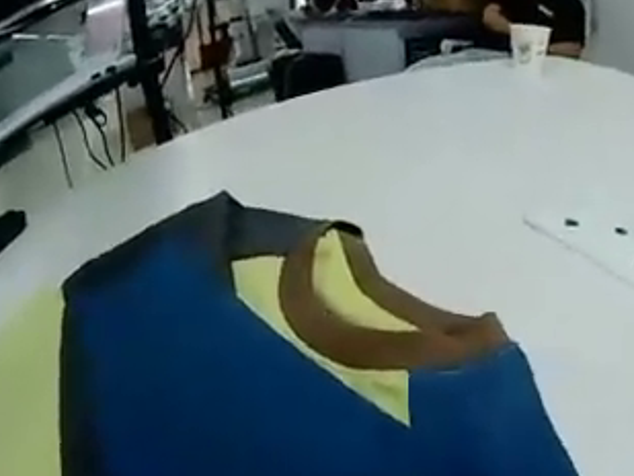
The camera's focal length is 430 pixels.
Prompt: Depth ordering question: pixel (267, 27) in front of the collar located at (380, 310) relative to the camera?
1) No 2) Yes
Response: 1)

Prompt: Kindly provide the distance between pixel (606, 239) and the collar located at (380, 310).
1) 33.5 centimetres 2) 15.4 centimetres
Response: 2)

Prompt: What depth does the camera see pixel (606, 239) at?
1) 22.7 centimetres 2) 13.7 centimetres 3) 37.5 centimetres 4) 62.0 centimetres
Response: 1)

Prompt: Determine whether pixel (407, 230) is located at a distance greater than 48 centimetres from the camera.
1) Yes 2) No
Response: 2)

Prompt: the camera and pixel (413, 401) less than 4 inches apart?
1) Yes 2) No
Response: 2)

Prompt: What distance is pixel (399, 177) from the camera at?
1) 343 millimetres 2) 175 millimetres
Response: 1)

